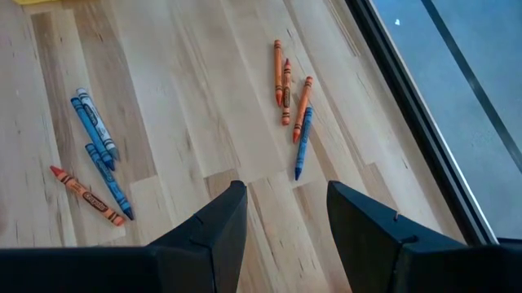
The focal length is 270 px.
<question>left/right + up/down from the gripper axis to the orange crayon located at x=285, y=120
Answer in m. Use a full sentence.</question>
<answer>Aligning the claw with the orange crayon located at x=285, y=120 in the gripper's frame takes 0.013 m to the right and 0.028 m down.</answer>
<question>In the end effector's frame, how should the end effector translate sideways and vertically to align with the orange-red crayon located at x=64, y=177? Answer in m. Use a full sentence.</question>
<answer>The sideways and vertical offset from the gripper's axis to the orange-red crayon located at x=64, y=177 is 0.213 m to the left and 0.066 m down.</answer>
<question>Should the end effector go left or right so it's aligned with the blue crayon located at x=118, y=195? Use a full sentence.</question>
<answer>To center on the blue crayon located at x=118, y=195, the arm must translate left.</answer>
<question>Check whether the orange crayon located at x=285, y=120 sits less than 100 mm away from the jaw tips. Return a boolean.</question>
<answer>false</answer>
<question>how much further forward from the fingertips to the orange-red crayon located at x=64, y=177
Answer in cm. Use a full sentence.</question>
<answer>In the gripper's forward direction, the gap from the tips to the orange-red crayon located at x=64, y=177 measures 13.8 cm.</answer>
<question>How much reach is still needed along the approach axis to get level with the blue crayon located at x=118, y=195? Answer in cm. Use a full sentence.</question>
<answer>Along the tool axis, the blue crayon located at x=118, y=195 sits beyond the tool tip by 13.5 cm.</answer>
